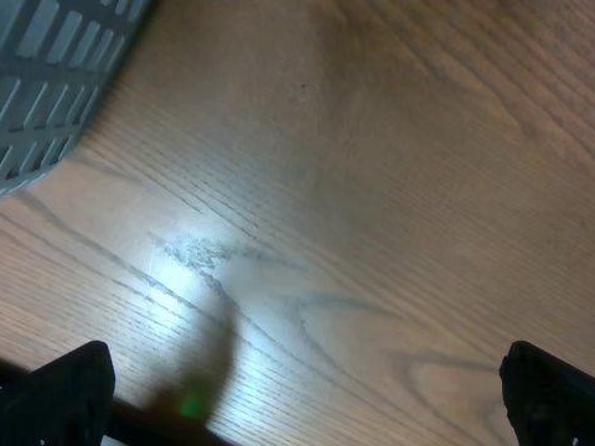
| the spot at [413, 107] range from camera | 311 mm |
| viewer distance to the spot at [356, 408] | 371 mm |
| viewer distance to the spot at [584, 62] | 305 mm |
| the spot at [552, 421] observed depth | 72 mm |
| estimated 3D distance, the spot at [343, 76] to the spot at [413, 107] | 59 mm |
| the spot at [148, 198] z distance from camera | 324 mm |
